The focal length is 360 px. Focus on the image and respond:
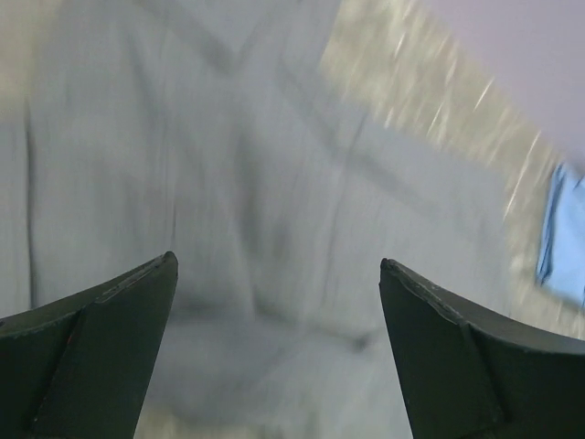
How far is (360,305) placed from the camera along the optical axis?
15.18 inches

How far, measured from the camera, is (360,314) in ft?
1.263

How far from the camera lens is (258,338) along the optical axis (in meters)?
0.323

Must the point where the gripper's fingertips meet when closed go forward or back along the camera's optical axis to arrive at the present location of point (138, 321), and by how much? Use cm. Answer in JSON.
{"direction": "back", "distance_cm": 3.6}

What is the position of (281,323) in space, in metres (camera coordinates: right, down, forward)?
(-0.009, 0.095, 0.336)

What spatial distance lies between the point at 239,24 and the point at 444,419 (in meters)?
0.349

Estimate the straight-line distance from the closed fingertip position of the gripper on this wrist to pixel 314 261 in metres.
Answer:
0.213

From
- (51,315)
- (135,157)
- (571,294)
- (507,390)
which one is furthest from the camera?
(571,294)

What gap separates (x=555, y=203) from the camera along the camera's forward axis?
1.951 ft

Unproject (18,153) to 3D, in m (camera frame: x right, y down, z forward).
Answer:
(-0.186, -0.047, 0.241)

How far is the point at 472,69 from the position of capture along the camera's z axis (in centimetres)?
52.0

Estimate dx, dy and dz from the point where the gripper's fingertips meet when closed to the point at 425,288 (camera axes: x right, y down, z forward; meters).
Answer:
(0.046, 0.002, -0.043)

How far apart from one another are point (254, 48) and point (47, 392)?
1.092 feet

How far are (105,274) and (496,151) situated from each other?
550mm

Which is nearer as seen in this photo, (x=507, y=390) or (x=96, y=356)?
(x=507, y=390)

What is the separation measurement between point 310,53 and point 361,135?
10.3 centimetres

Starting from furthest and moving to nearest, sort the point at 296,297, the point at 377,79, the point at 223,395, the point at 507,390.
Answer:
the point at 377,79 → the point at 296,297 → the point at 223,395 → the point at 507,390

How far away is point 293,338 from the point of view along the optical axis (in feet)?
1.120

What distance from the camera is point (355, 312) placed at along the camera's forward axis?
0.381 m

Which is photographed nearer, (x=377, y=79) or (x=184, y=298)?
(x=184, y=298)

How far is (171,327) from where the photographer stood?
11.23 inches

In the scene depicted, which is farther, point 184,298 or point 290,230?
point 290,230

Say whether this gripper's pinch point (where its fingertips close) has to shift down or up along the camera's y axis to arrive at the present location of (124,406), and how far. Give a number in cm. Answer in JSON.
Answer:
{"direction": "down", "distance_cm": 3.7}

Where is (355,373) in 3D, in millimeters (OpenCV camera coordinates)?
(68, 160, 376)

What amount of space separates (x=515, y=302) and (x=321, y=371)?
1.201ft

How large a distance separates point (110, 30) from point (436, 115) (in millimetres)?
387

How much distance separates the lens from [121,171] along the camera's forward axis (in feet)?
0.895
